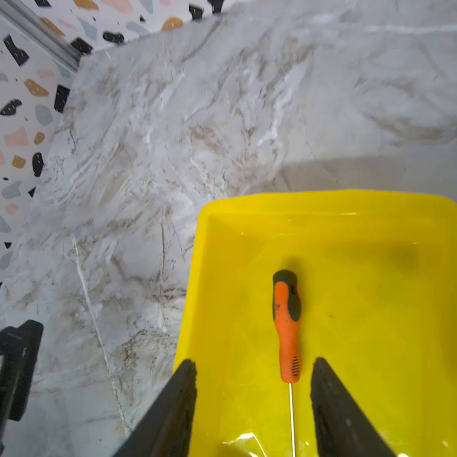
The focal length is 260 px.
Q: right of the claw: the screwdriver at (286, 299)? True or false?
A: True.
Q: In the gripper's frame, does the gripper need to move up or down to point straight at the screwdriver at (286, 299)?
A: Move down.
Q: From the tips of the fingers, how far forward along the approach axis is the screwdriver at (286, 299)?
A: 10.8 cm or so.
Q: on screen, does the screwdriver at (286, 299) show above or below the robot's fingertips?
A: The screwdriver at (286, 299) appears above the robot's fingertips in the picture.
